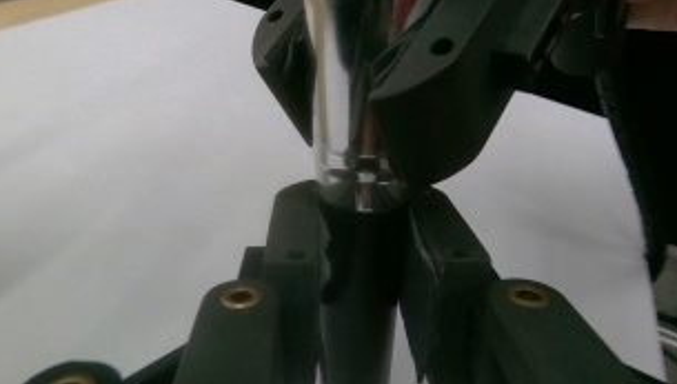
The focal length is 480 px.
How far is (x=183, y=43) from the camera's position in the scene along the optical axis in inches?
16.40

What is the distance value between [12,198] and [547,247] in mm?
294

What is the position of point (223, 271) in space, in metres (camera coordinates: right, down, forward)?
(-0.055, 0.038, 0.224)

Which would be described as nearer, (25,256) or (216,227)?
(25,256)

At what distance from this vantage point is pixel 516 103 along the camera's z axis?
1.476 ft

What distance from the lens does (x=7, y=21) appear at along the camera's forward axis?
43.1cm

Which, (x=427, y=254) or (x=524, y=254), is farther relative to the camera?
(x=524, y=254)

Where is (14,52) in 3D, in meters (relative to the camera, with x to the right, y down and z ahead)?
(-0.245, -0.106, 0.348)

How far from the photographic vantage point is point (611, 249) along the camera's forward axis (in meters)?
0.302

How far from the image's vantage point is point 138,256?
22.1 cm

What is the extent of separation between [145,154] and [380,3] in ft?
0.824

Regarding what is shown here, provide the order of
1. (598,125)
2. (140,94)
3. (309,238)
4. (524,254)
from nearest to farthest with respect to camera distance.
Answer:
(309,238)
(524,254)
(140,94)
(598,125)

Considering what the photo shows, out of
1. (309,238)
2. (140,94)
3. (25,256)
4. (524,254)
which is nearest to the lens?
(309,238)

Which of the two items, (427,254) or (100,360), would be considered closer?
(427,254)

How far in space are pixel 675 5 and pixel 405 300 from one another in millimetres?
140

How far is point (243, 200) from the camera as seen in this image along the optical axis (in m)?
0.268

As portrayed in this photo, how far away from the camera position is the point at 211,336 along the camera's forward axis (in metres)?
0.060

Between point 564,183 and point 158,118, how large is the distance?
0.287 m

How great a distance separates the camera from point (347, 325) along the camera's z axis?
92 millimetres

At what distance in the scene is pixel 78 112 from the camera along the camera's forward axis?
304 millimetres

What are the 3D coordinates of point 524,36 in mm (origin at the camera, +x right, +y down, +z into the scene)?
(28, -24, 75)

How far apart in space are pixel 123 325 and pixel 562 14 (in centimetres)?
18.7

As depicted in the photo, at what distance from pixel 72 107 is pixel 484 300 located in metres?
0.314
